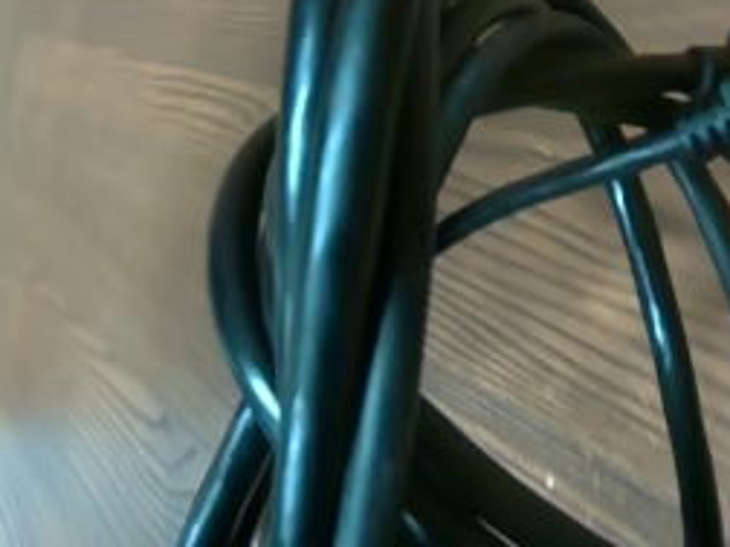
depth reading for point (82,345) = 0.569 m
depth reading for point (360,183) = 0.068 m
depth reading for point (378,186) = 0.069 m
